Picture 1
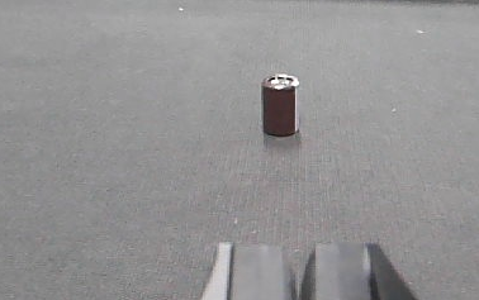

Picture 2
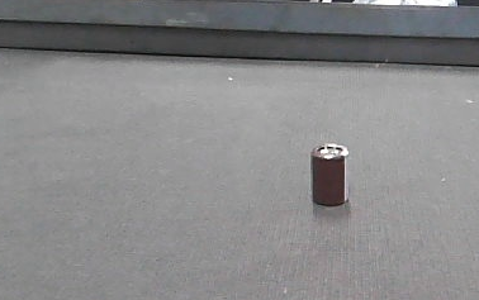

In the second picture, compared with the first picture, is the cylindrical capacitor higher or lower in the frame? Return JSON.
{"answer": "lower"}

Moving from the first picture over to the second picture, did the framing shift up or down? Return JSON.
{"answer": "up"}

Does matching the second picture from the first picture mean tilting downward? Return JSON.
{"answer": "no"}

